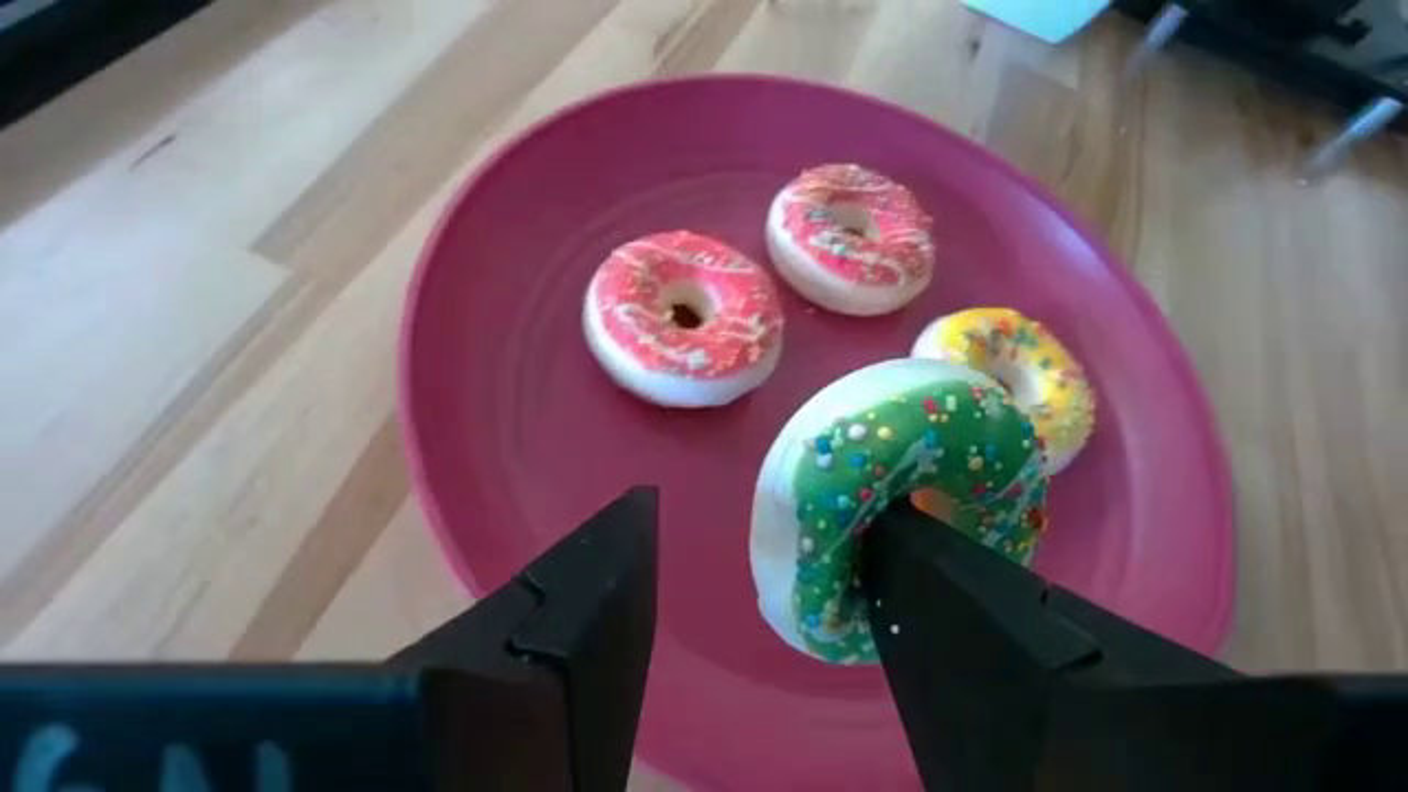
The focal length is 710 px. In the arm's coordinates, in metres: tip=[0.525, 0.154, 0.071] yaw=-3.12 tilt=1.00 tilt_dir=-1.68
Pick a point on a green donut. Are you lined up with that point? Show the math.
Green donut: at (837, 491)
Where the gripper would land if lowered vertically: (775, 527)
Offset right in the image ≈ 0.003 m
Offset up in the image ≈ -0.003 m
Image right, in the arm's axes = (cos(yaw), sin(yaw)) = (cos(-3.12), sin(-3.12)) = (-1.000, -0.022)
Image up, in the arm's axes = (-sin(yaw), cos(yaw)) = (0.022, -1.000)
Move = offset right × image right + offset up × image up = 0.003 × (-1.000, -0.022) + (-0.003) × (0.022, -1.000) = (-0.003, 0.003) m
Goal = tip + move = (0.525, 0.154) + (-0.003, 0.003) = (0.522, 0.157) m
Distance to move = √((-0.003)² + 0.003²) = 0.004 m
Lined up (within 0.02 m)? 0.004 < 0.02, so yes
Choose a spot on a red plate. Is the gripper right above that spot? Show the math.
Red plate: at (507, 419)
Where the gripper would land if lowered vertically: (775, 527)
Offset right in the image ≈ -0.049 m
Offset up in the image ≈ 0.045 m
Image right, in the arm's axes = (cos(yaw), sin(yaw)) = (cos(-3.12), sin(-3.12)) = (-1.000, -0.022)
Image up, in the arm's axes = (-sin(yaw), cos(yaw)) = (0.022, -1.000)
Move = offset right × image right + offset up × image up = -0.049 × (-1.000, -0.022) + 0.045 × (0.022, -1.000) = (0.050, -0.044) m
Goal = tip + move = (0.525, 0.154) + (0.050, -0.044) = (0.575, 0.110) m
Distance to move = √(0.050² + (-0.044)²) = 0.067 m
Lined up (within 0.02 m)? 0.067 ≥ 0.02, so no
